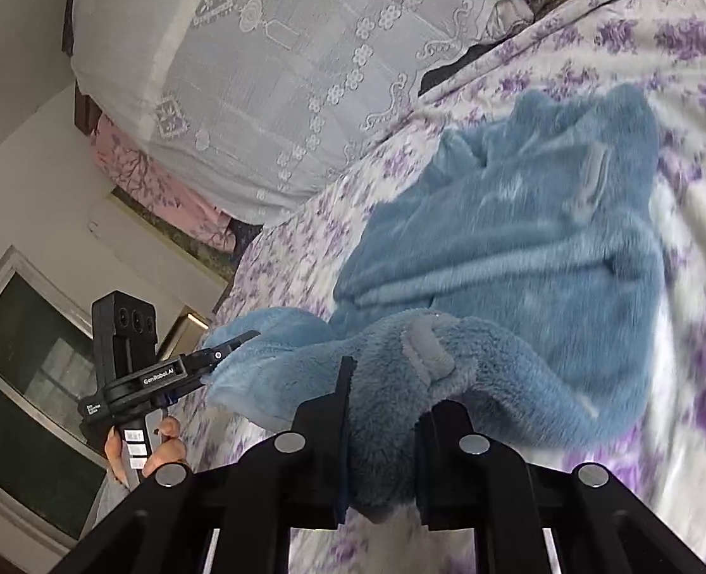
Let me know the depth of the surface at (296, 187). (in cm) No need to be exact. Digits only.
109
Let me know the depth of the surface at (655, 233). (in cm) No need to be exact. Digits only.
16
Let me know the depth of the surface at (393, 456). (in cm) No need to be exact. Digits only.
9
